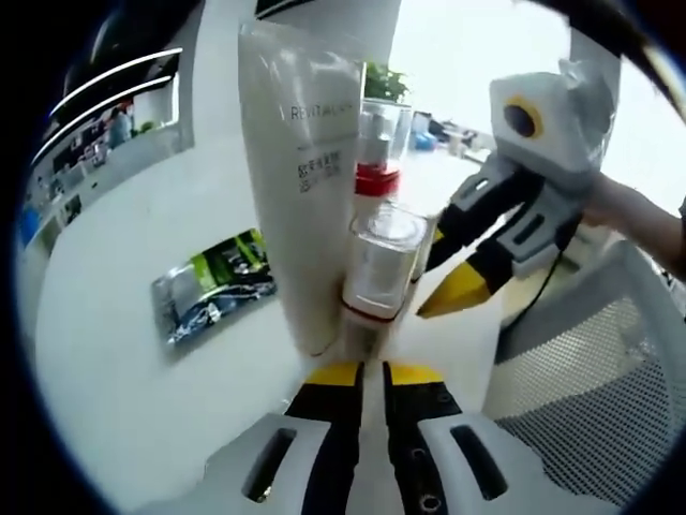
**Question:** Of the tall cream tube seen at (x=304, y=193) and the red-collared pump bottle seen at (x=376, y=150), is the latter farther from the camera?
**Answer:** Yep

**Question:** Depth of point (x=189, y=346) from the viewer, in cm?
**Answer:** 14.4 cm

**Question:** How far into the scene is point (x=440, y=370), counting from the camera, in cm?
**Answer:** 16.3 cm

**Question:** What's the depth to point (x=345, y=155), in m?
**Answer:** 0.076 m

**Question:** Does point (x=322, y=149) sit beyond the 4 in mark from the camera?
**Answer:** Nope

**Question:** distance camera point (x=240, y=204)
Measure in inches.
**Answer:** 12.7 in

